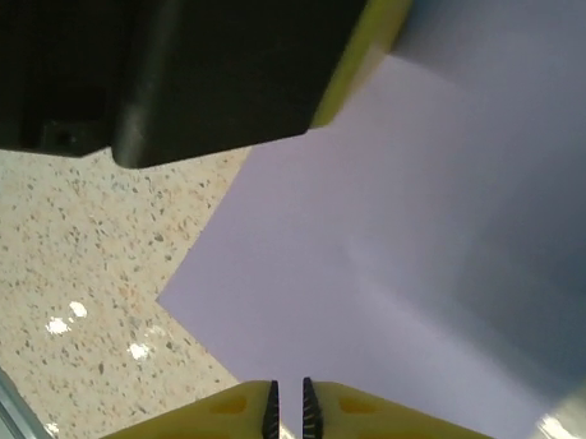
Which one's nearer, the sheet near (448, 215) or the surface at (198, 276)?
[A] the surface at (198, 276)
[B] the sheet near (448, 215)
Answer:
[B] the sheet near (448, 215)
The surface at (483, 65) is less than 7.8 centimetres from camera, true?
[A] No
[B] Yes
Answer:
[A] No
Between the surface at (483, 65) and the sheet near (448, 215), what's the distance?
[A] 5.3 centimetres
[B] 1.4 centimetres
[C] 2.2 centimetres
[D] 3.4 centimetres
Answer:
[D] 3.4 centimetres
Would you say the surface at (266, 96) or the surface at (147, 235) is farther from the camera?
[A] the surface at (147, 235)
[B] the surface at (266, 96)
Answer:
[A] the surface at (147, 235)
